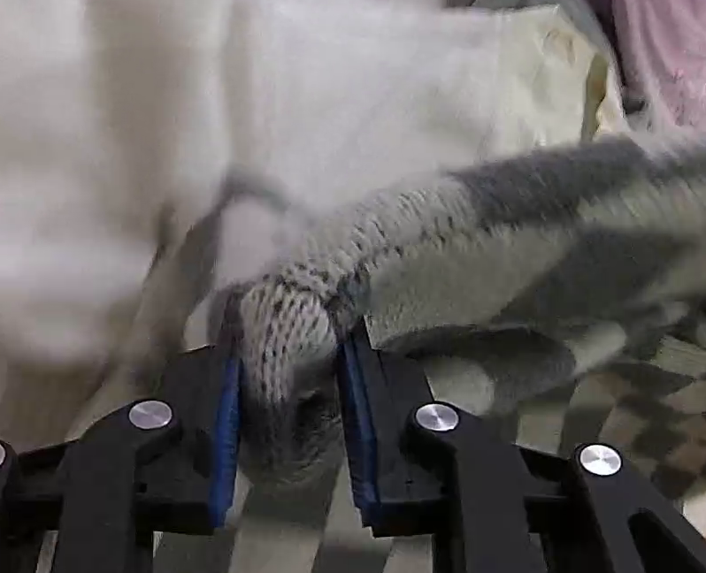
Give the pixel coordinates of the grey-and-white checkered knit sweater.
x=601, y=262
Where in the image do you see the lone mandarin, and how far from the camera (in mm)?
I can't answer that: there isn't a lone mandarin in the photo.
Tell me the distance from the viewpoint to pixel x=390, y=400. (in mm) Tell me briefly.
88 mm or so.
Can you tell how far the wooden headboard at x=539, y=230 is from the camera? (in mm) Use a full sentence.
This image doesn't seem to have a wooden headboard in it.
